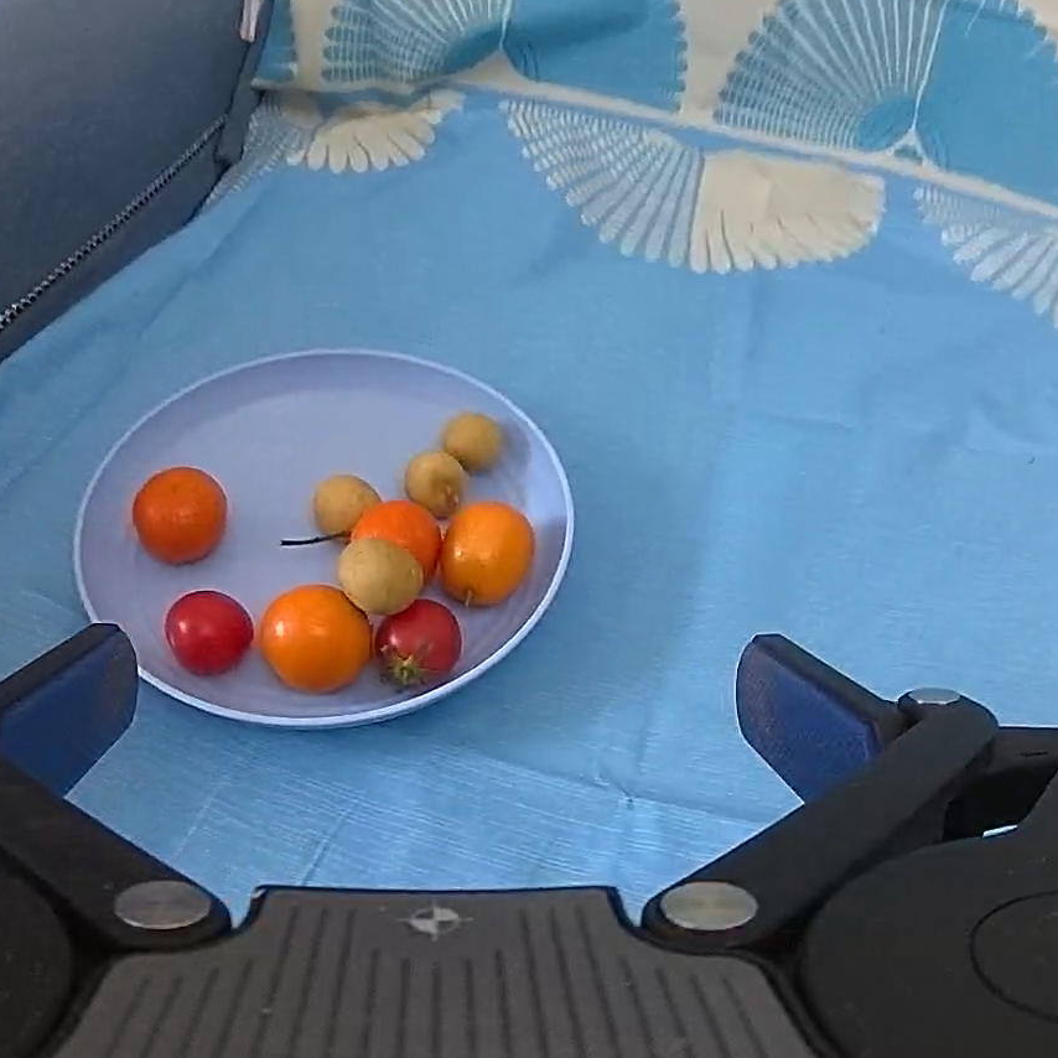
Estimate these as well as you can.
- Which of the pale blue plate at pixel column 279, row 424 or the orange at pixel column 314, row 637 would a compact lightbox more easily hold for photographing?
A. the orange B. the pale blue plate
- A
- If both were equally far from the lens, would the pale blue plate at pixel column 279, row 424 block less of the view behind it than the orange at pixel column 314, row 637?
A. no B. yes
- A
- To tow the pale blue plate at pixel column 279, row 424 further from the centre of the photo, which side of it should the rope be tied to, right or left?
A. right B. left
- B
